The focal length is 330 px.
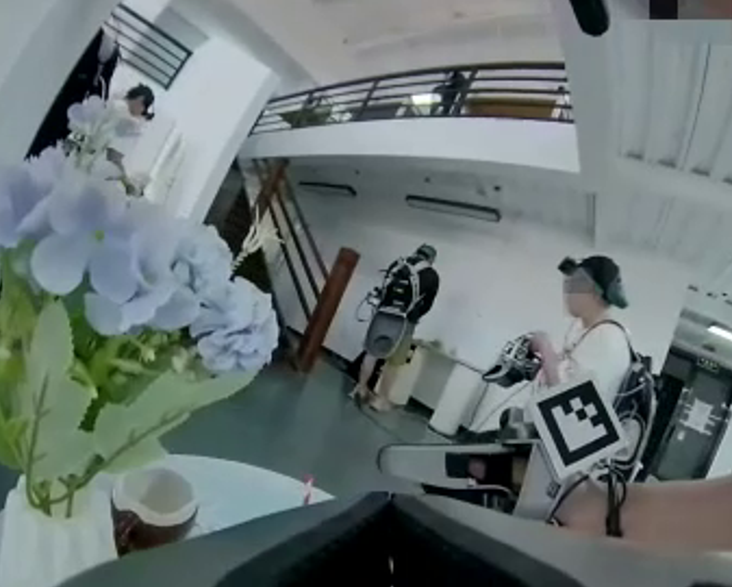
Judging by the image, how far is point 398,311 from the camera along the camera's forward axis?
2.933 m

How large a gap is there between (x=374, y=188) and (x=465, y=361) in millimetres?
2710

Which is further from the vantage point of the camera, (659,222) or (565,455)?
(659,222)

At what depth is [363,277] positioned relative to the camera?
4.376 metres

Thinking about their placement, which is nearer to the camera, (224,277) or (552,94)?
(224,277)

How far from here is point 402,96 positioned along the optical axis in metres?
3.711

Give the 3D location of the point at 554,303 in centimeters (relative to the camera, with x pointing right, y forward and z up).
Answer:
(188.4, 299.4, -6.6)

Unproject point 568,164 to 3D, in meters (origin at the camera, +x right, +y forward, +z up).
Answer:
(1.450, 2.113, 0.981)

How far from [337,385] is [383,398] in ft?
1.653

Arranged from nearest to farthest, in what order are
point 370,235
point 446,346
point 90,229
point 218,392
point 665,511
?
1. point 90,229
2. point 218,392
3. point 665,511
4. point 446,346
5. point 370,235

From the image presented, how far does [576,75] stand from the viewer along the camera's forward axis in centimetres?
138.5

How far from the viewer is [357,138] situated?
3554mm

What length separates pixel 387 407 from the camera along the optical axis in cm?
305.1

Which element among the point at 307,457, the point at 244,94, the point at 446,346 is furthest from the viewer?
the point at 446,346

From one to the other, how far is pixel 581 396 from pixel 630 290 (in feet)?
11.097

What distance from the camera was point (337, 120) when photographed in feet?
13.346

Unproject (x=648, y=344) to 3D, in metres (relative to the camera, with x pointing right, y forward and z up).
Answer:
(2.580, 2.392, -0.407)

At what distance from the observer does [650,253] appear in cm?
260.4

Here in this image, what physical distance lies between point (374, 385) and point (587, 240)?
263.6 cm

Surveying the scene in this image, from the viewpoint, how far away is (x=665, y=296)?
7.965 ft

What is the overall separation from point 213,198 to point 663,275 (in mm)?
3877

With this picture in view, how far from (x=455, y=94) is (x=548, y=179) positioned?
64.84 inches

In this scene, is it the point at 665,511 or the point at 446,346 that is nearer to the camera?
the point at 665,511
